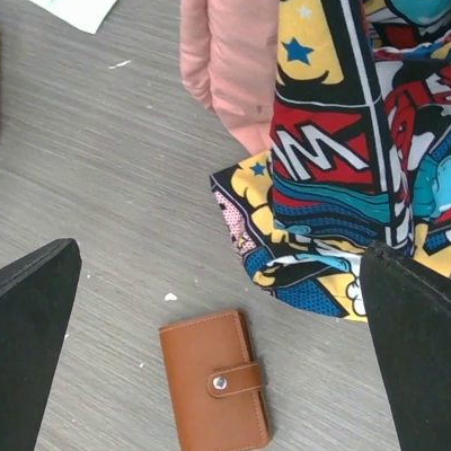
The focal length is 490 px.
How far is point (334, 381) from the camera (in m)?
0.383
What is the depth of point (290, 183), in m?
0.246
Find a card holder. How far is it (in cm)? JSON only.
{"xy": [215, 378], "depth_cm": 37.4}
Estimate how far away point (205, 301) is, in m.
0.421
